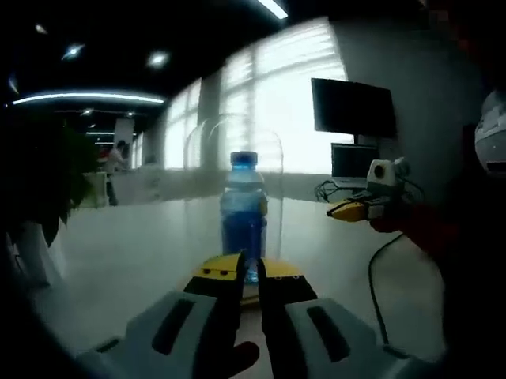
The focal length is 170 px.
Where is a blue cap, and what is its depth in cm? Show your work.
Position in the image: (245, 158)
Edge pixels: (231, 158), (257, 158)
Size in the image = 257 - 231 = 26 px
Actual size ≈ 3.7 cm
Depth = focal length × actual size / size in the image = 170 × 3.7 / 26 = 24.2 cm
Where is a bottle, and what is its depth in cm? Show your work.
Position in the image: (243, 203)
Edge pixels: (221, 217), (265, 217)
Size in the image = 265 - 221 = 44 px
Actual size ≈ 6.2 cm
Depth = focal length × actual size / size in the image = 170 × 6.2 / 44 = 24.0 cm
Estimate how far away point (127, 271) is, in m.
0.22
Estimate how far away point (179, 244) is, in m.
0.38
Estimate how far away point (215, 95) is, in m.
2.35
